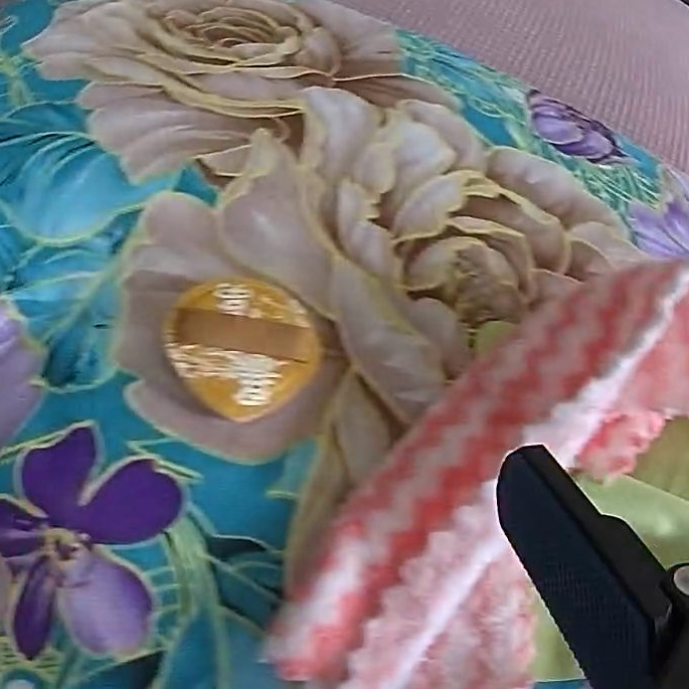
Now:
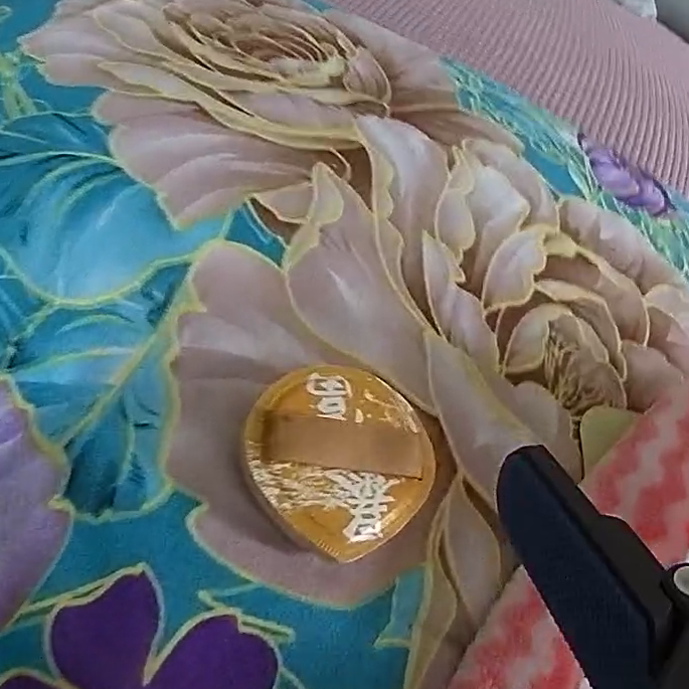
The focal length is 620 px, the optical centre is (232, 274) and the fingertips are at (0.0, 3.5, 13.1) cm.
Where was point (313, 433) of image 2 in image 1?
[216, 323]
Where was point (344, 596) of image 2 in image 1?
[245, 454]
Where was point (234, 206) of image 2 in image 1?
[182, 165]
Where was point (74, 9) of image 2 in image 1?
[69, 14]
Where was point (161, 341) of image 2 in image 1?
[118, 266]
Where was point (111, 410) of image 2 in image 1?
[79, 317]
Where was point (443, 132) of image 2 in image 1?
[381, 96]
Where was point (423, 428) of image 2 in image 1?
[313, 326]
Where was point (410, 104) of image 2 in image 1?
[356, 74]
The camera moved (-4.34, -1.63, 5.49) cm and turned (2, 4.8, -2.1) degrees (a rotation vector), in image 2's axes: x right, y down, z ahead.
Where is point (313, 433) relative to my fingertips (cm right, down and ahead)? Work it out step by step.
Match in image 1: (216, 323)
Lens distortion: small
With the camera's turn undone = (216, 323) rotated by (-2, -4.8, 2.1) degrees = (161, 344)
Disparity in x = 161 - 313 = -152 px
Pixels from centre = 161 - 232 = -71 px
Depth = (focal length * move right - pixels from centre * move ahead) / disparity = (620 * (-4.34) - (-71) * 5.49) / (-152) = (-2690.8 - (-389.79)) / (-152) = -2301.01 / (-152) = 15.1 cm
Right of the camera = (x - centre x) * depth / focal length = (313 - 232) * 15.1 / 620 = 2.0 cm
Down from the camera = (y - centre y) * depth / focal length = (433 - 274) * 15.1 / 620 = 3.9 cm
From the fingertips = (right, down, depth) - fingertips = (2.0, 3.9, 15.1) - (0.0, 3.5, 13.1) = (2.0, 0.4, 2.0) cm
If I closed now, would that point be between the fingertips? no
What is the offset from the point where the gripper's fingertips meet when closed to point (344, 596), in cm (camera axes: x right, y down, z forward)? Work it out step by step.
Match in image 1: (245, 454)
Lens distortion: too large to triangulate
Estimated depth ~ 14.0 cm
Right of the camera ~ 2.8 cm
Down from the camera ~ 8.2 cm
From the fingertips = (right, down, depth) - fingertips = (2.8, 8.2, 14.0) - (0.0, 3.5, 13.1) = (2.8, 4.7, 0.9) cm
If I closed now, would that point be between the fingertips? no
